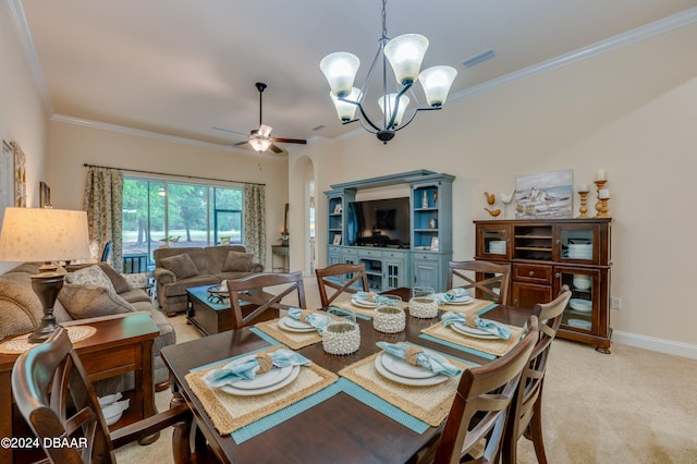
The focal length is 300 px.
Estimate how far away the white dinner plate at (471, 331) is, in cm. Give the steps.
Opposite edges: (449, 324), (499, 338)
Actual span ≈ 23.4 cm
Span in the image = √((499 - 449)² + (338 - 324)²) = 52 px
Depth = focal length × actual span / span in the image = 300 × 23.4 / 52 = 135.0 cm
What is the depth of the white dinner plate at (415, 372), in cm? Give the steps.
Opposite edges: (375, 356), (445, 381)
Actual span ≈ 23.2 cm
Span in the image = √((445 - 375)² + (381 - 356)²) = 74 px
Depth = focal length × actual span / span in the image = 300 × 23.2 / 74 = 94.1 cm
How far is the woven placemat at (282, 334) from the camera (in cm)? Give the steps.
Opposite edges: (257, 323), (317, 343)
Actual span ≈ 28.1 cm
Span in the image = √((317 - 257)² + (343 - 323)²) = 63 px
Depth = focal length × actual span / span in the image = 300 × 28.1 / 63 = 133.8 cm
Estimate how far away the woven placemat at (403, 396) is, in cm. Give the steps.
Opposite edges: (340, 370), (452, 403)
Actual span ≈ 35.2 cm
Span in the image = √((452 - 340)² + (403 - 370)²) = 117 px
Depth = focal length × actual span / span in the image = 300 × 35.2 / 117 = 90.3 cm
